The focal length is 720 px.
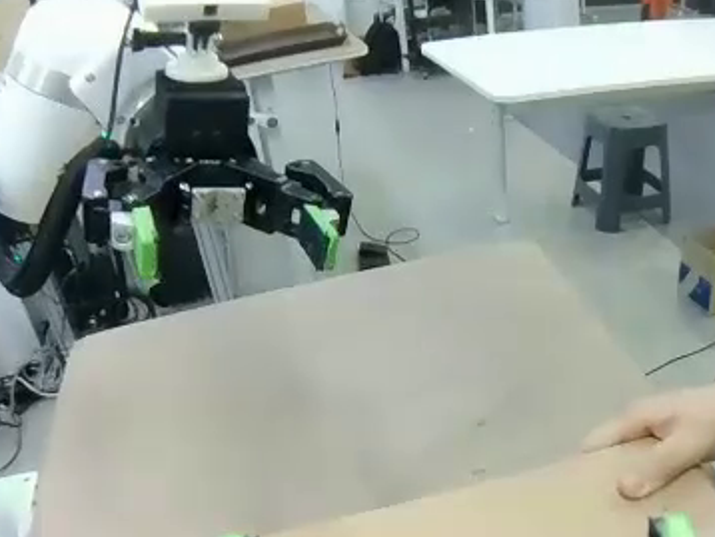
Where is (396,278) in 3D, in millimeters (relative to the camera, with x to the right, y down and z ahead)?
(46, 12, 855)

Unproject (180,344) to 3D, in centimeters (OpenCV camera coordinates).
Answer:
(-20.1, 8.3, 80.4)

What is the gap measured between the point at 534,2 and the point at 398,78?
1.022 m

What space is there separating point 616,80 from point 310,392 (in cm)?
111.7

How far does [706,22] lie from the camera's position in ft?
6.668

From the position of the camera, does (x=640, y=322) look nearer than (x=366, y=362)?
No

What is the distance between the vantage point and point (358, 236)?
104.83 inches

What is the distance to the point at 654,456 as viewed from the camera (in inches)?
15.98

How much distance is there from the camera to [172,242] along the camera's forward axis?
2.213m

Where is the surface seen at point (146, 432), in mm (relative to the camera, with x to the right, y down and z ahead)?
(-209, 157, 681)

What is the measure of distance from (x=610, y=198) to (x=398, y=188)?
2.918ft

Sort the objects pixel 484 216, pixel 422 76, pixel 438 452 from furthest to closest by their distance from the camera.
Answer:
pixel 422 76 → pixel 484 216 → pixel 438 452

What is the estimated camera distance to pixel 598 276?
88.78 inches

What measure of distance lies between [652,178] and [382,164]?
118.6cm

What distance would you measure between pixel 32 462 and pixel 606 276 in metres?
1.844

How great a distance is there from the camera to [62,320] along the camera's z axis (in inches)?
80.62

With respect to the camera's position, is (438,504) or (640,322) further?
(640,322)

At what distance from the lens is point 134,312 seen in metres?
2.065

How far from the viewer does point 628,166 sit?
8.092ft

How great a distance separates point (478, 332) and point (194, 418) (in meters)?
0.301

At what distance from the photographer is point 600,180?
271.3 cm

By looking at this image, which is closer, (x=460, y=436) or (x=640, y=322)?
(x=460, y=436)

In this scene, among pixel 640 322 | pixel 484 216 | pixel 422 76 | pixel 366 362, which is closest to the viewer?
pixel 366 362
